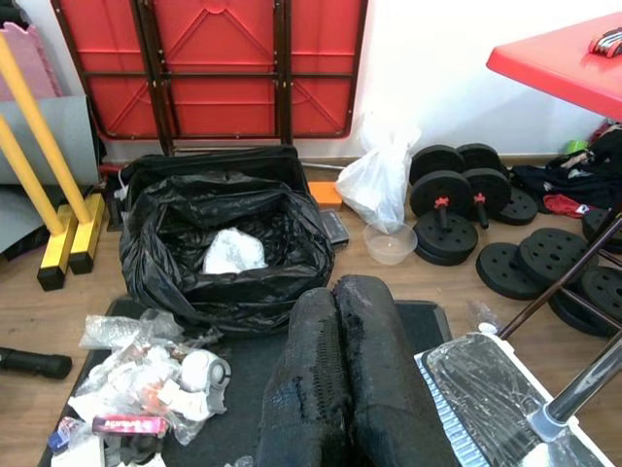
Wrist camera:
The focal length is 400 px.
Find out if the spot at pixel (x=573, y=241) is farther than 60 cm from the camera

yes

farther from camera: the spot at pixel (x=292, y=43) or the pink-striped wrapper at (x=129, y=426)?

spot at pixel (x=292, y=43)

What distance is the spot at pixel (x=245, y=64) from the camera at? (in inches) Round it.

46

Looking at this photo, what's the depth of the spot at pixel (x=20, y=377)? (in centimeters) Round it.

92

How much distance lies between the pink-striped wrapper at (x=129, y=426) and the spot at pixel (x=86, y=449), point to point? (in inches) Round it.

5

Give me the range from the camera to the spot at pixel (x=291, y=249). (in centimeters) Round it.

105

